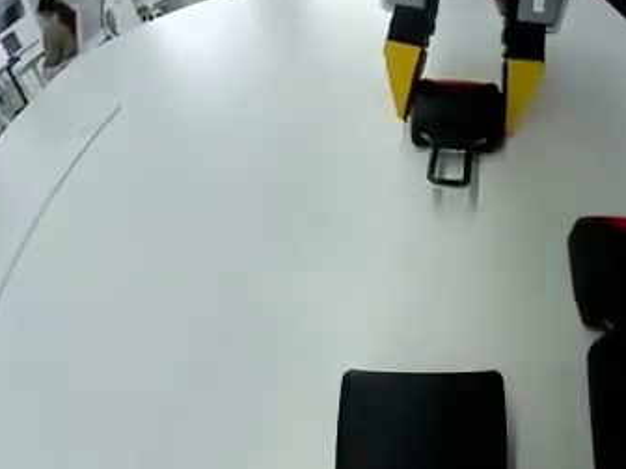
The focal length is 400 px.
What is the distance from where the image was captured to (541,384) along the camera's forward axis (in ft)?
0.398

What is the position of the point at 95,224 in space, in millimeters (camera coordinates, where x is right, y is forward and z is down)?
(-157, 253, -13)

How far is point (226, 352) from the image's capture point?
16.5 centimetres

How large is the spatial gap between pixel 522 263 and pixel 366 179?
92 millimetres

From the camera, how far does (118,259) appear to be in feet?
0.729

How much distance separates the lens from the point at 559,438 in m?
0.107

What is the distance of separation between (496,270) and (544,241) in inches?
1.21

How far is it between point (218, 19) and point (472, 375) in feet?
1.807

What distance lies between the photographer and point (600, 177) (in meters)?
0.176

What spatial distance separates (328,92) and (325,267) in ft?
0.500

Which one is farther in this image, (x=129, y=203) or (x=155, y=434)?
(x=129, y=203)

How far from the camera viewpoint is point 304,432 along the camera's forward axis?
0.443ft

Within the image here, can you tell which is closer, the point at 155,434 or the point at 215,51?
the point at 155,434

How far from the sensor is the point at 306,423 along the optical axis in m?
0.137

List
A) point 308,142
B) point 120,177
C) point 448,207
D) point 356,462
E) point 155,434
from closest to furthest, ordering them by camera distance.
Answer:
point 356,462
point 155,434
point 448,207
point 308,142
point 120,177

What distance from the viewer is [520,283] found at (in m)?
0.149

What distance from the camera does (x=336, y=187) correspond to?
21.0 cm

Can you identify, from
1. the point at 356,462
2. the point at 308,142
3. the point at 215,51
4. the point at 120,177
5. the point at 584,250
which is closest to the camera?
the point at 356,462

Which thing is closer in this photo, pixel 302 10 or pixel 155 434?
pixel 155 434

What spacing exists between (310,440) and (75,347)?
0.494 feet

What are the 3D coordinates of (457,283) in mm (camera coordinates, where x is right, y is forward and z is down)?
(60, 157, 20)

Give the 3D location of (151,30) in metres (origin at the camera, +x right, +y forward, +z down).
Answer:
(-0.294, 0.576, -0.351)

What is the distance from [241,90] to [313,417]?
0.262 m
